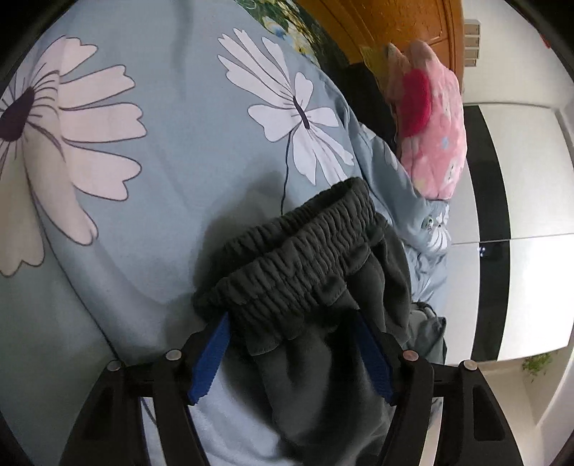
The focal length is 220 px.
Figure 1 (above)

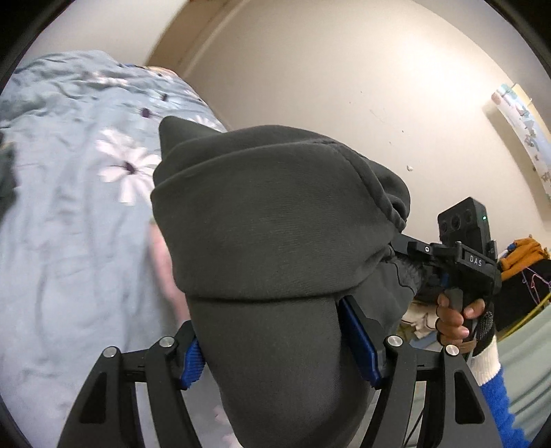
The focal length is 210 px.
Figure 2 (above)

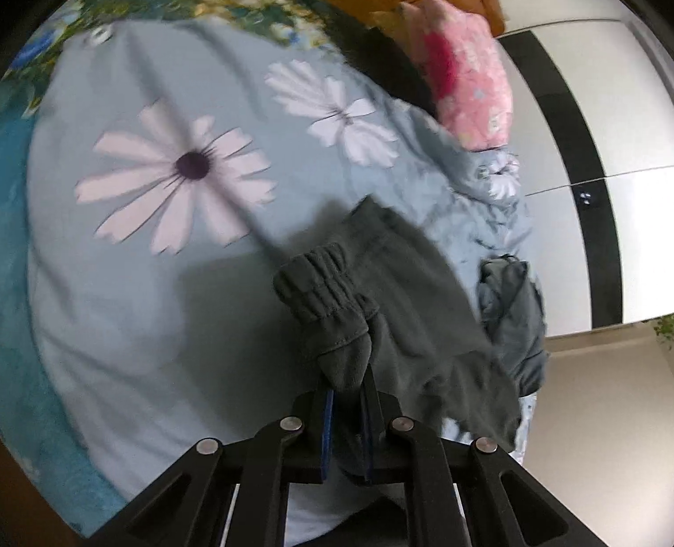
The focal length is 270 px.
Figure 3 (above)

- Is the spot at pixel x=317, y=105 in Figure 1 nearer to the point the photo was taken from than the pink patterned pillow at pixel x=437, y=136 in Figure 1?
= Yes
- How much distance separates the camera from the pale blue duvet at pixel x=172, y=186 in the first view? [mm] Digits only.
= 100
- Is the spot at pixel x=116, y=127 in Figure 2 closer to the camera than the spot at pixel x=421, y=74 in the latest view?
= Yes
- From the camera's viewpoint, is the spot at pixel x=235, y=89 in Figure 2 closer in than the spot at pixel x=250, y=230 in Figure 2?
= No
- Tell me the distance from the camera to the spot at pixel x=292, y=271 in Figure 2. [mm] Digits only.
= 84
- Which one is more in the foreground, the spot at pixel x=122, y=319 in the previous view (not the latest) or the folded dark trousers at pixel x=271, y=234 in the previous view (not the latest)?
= folded dark trousers at pixel x=271, y=234 in the previous view (not the latest)
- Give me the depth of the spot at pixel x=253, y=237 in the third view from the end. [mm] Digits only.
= 116
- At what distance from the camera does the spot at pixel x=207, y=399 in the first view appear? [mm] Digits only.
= 101
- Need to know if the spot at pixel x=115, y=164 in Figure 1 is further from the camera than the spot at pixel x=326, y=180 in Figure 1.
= No
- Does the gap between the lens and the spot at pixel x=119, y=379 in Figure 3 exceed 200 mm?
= No
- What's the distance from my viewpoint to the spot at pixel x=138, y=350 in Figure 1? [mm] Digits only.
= 78
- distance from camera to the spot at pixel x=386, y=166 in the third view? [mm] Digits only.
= 406
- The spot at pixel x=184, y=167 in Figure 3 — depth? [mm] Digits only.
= 169
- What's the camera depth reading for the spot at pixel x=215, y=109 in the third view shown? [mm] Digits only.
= 195
